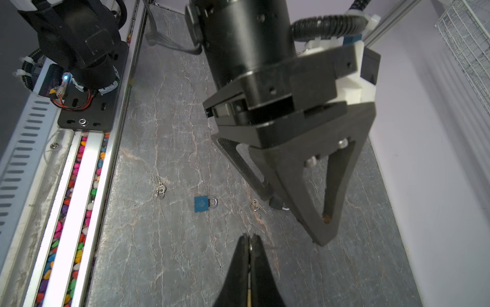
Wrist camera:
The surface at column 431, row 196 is eight centimetres above the table.
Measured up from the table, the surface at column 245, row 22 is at thirty centimetres.
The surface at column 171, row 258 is zero centimetres above the table.
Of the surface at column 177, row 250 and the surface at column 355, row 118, the surface at column 177, row 250 is lower.
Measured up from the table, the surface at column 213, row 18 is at twenty-nine centimetres.
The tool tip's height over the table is twenty-five centimetres.
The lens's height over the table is thirty-five centimetres.
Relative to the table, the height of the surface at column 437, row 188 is ten centimetres.
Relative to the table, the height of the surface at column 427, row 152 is eleven centimetres.
